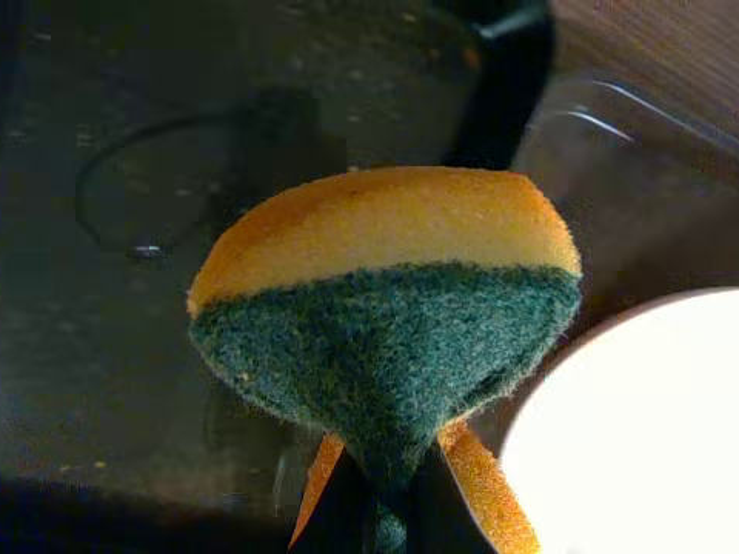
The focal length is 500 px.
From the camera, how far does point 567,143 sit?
0.663ft

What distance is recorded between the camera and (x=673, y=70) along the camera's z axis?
0.203 metres

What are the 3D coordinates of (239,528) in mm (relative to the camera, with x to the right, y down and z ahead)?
(-59, 115, 230)

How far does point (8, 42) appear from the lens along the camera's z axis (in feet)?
0.536

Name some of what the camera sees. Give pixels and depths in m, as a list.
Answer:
- yellow-and-green sponge (388, 293): 0.064 m

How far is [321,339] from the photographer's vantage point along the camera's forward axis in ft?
0.221

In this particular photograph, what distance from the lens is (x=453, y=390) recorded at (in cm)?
7.3

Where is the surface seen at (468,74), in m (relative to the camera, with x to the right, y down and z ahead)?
(0.038, -0.077, 0.188)

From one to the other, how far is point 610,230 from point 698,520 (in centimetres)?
15.6

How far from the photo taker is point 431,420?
0.241 feet

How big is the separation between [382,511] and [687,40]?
0.751 feet

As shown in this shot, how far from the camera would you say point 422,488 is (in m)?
0.067

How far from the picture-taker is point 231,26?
171 mm

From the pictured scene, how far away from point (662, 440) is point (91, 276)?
25.1cm

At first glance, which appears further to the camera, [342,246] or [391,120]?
[391,120]

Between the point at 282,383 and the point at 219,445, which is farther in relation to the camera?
the point at 219,445

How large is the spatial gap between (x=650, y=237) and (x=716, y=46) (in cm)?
8.4

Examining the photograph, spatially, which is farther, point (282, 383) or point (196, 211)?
point (196, 211)
